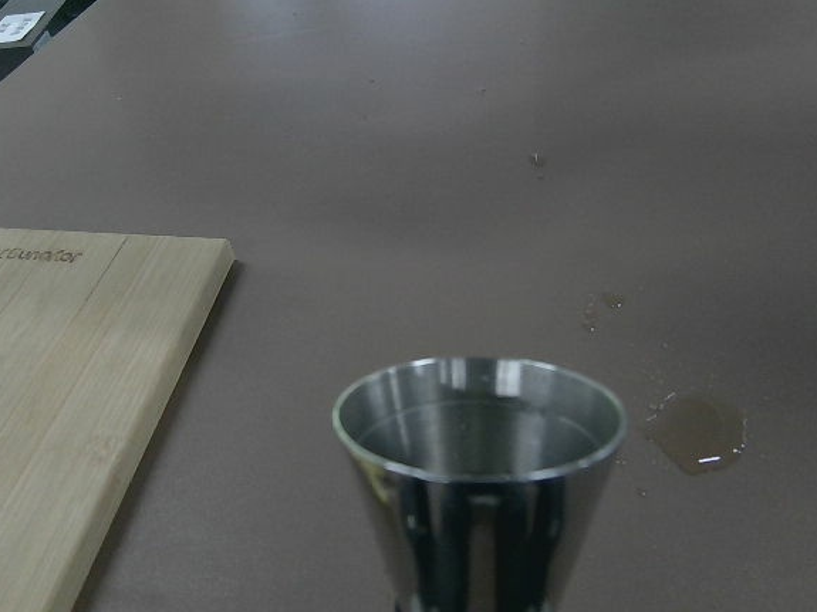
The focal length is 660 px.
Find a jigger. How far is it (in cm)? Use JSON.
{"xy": [482, 456], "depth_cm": 14.0}
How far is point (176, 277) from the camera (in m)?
0.376
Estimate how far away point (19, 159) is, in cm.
50.5
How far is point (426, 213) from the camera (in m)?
0.430
